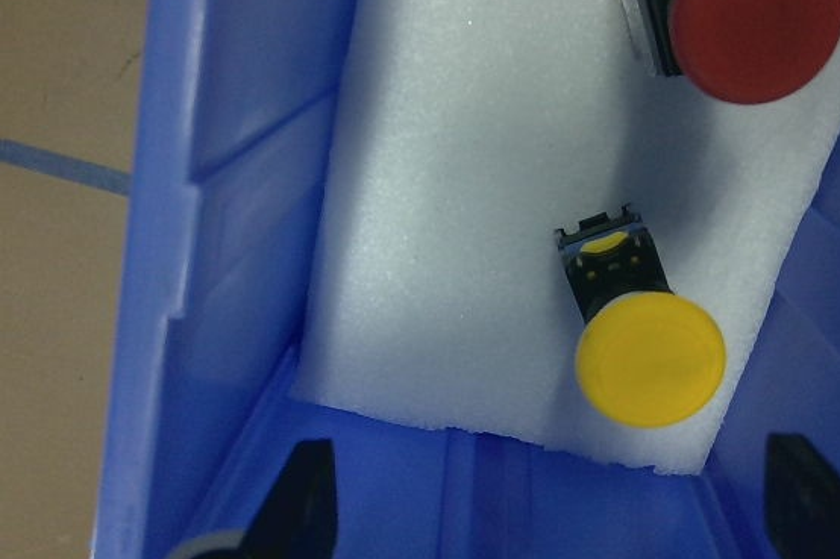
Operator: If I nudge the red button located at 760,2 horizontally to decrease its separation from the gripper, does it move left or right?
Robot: left
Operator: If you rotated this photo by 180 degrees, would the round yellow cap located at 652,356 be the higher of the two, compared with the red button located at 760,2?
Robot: yes
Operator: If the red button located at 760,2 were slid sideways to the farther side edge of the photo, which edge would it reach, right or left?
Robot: left
